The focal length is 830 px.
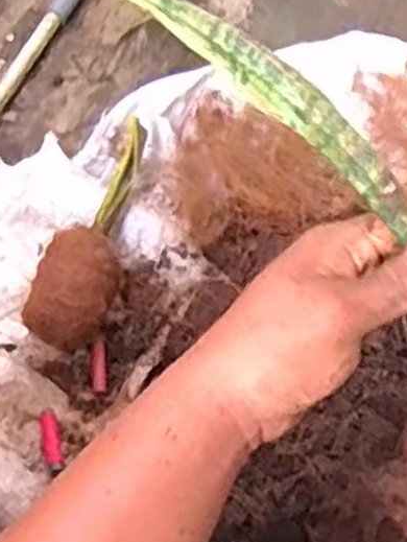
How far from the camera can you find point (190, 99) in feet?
3.129

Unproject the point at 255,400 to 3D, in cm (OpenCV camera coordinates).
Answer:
(2.3, 5.6, 37.9)

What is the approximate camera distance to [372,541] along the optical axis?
0.685 meters

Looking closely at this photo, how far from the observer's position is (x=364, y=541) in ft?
2.256

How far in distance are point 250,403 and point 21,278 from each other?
20.03 inches

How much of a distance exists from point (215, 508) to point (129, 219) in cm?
52.0

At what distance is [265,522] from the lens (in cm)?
73.1

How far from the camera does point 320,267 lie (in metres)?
0.384

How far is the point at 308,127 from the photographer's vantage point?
0.387 m

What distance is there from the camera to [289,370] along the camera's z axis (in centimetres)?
37.4

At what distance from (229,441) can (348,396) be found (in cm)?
40.5

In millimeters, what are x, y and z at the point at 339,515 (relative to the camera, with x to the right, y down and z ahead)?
(110, 195, 705)

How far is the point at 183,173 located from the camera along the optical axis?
884 mm

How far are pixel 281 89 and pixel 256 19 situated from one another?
684mm

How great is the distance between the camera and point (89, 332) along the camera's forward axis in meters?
0.790

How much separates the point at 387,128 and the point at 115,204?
312 millimetres

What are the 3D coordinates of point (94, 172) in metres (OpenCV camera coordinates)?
(-0.121, -0.109, 0.907)
